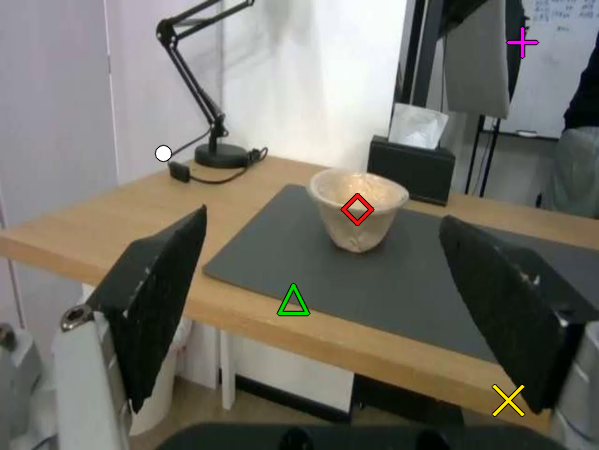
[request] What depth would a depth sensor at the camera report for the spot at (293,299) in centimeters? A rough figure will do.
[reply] 37
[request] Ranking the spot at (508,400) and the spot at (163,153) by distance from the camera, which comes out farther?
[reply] spot at (163,153)
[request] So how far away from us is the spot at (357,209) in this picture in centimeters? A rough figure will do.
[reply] 41
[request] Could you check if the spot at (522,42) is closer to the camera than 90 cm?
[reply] no
